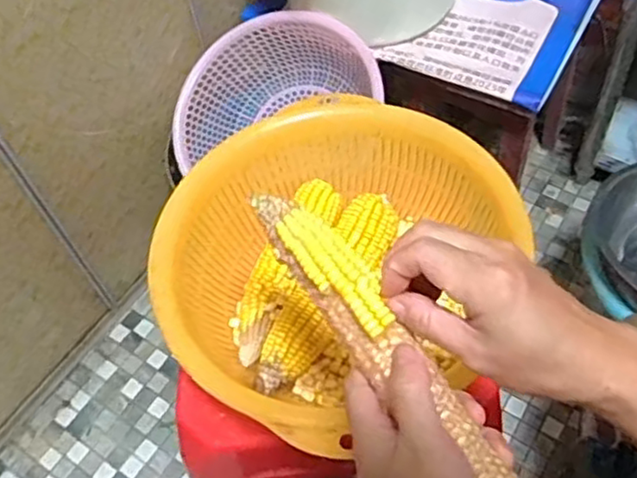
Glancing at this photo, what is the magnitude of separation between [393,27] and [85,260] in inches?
23.90

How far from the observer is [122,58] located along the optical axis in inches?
37.25

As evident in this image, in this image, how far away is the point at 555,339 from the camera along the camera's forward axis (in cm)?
33.4

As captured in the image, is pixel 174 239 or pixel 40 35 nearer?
pixel 174 239

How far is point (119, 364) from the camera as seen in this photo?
3.874 feet

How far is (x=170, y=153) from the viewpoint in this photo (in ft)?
3.41

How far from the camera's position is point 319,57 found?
3.414 ft

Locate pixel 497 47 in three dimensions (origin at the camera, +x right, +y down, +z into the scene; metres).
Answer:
(0.265, -0.283, 0.987)

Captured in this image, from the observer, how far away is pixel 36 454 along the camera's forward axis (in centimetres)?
111.4

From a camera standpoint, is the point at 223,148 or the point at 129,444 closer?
the point at 223,148

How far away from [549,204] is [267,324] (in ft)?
2.74

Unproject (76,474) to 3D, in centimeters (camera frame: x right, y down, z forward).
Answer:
(-36.0, 34.9, 108.6)

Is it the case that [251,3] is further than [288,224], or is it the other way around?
[251,3]

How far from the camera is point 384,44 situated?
3.353 feet

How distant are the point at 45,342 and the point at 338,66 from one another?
0.61 metres

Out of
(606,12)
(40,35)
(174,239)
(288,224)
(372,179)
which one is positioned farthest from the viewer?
(606,12)

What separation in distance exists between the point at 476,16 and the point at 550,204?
41.6cm

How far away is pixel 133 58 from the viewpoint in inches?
37.97

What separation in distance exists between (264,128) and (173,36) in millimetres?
441

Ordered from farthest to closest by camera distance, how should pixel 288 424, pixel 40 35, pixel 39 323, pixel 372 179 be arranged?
pixel 39 323
pixel 40 35
pixel 372 179
pixel 288 424

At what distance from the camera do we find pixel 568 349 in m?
0.34

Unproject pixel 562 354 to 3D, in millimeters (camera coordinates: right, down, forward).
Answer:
(118, 55, 335)

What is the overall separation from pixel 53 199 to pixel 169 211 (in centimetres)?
41.7
